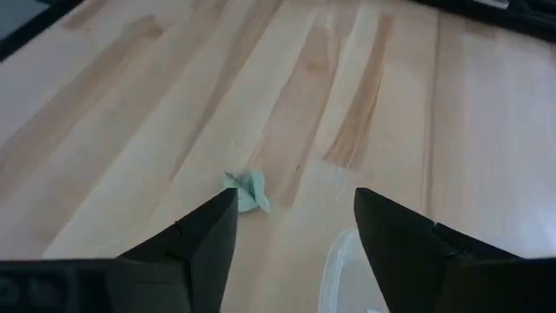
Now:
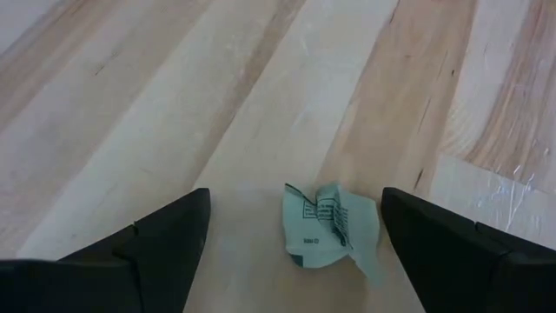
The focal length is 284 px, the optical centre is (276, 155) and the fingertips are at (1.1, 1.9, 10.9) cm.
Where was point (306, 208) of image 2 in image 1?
[236, 183]
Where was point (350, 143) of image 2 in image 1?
[262, 152]
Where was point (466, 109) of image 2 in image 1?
[325, 133]
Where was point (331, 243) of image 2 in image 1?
[248, 199]
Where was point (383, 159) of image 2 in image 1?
[279, 160]
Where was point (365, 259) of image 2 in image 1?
[267, 208]
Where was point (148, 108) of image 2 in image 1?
[144, 138]
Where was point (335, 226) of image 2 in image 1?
[251, 191]
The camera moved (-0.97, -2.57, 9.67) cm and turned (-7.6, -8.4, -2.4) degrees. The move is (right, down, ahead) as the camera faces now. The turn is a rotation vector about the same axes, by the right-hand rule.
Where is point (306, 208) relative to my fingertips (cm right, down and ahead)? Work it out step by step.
In image 1: (236, 183)
Lens distortion: small
Corrected for the turn = (236, 183) rotated by (7.6, 8.4, 2.4) degrees = (278, 144)
Parallax in y = 144 − 208 = -64 px
Pixels from centre = 144 − 155 = -11 px
Depth = (focal length × move down − pixels from centre × move ahead) / parallax = (284 × (-2.57) − (-11) × 9.67) / (-64) = (-729.88 − (-106.37)) / (-64) = -623.51 / (-64) = 9.7 cm
Right of the camera = (x − centre x) × depth / focal length = (306 − 276) × 9.7 / 284 = 1.0 cm
Down from the camera = (y − centre y) × depth / focal length = (208 − 155) × 9.7 / 284 = 1.8 cm
Offset = (right, down, depth) − fingertips = (1.0, 1.8, 9.7) − (1.1, 1.9, 10.9) = (-0.1, -0.1, -1.2) cm
Would closing now pinch that exact spot? yes
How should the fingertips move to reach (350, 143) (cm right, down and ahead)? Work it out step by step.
In image 1: (262, 152)
Lens distortion: small
Corrected for the turn = (262, 152) rotated by (7.6, 8.4, 2.4) degrees = (305, 114)
Parallax in x = 305 − 350 = -45 px
Pixels from centre = 305 − 276 = 29 px
Depth = (focal length × move right − pixels from centre × move ahead) / parallax = (284 × (-0.97) − 29 × 9.67) / (-45) = (-275.48 − 280.43) / (-45) = -555.91 / (-45) = 12.4 cm
Right of the camera = (x − centre x) × depth / focal length = (350 − 276) × 12.4 / 284 = 3.2 cm
Down from the camera = (y − centre y) × depth / focal length = (143 − 155) × 12.4 / 284 = -0.5 cm
Offset = (right, down, depth) − fingertips = (3.2, -0.5, 12.4) − (1.1, 1.9, 10.9) = (2.1, -2.4, 1.5) cm
Would closing now pinch that exact spot? no
